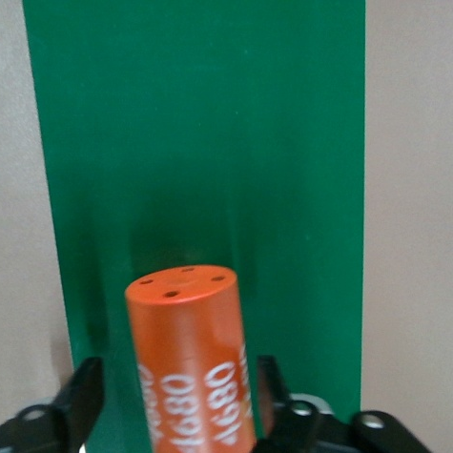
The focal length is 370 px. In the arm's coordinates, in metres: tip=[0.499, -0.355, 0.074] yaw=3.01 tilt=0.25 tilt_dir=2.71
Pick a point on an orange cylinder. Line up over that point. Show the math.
Orange cylinder: at (185, 314)
Going straight down, the gripper lands at: (181, 372)
Gap right in the image: about -0.003 m
Gap up in the image: about 0.041 m
Image right, in the arm's axes = (cos(yaw), sin(yaw)) = (cos(3.01), sin(3.01)) = (-0.991, 0.131)
Image up, in the arm's axes = (-sin(yaw), cos(yaw)) = (-0.131, -0.991)
Move = gap right * image right + gap up * image up = -0.003 * (-0.991, 0.131) + 0.041 * (-0.131, -0.991) = (-0.002, -0.041) m
Goal = tip + move = (0.499, -0.355) + (-0.002, -0.041) = (0.497, -0.396) m
Length of the move = sqrt((-0.002)^2 + (-0.041)^2) = 0.041 m
Lined up before moving (within 0.02 m)? 0.041 >= 0.02, so no
